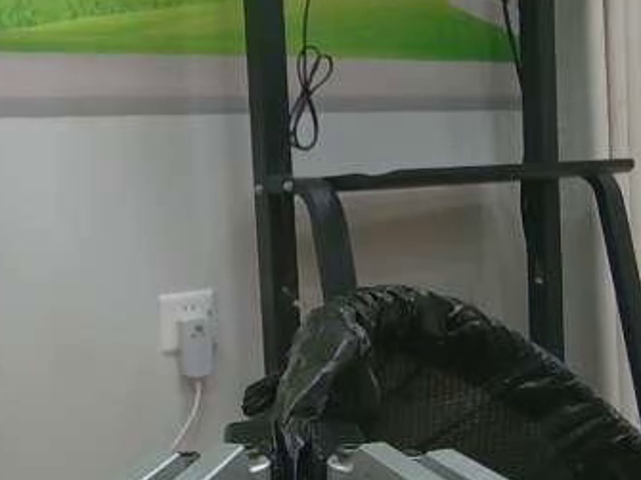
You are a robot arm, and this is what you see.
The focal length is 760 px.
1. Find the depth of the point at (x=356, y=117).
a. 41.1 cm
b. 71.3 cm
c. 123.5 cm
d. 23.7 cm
c. 123.5 cm
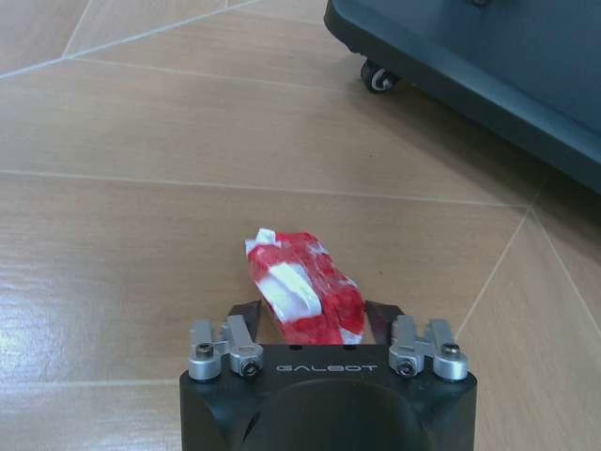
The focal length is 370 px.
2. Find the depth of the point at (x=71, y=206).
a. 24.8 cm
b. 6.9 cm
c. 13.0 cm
a. 24.8 cm
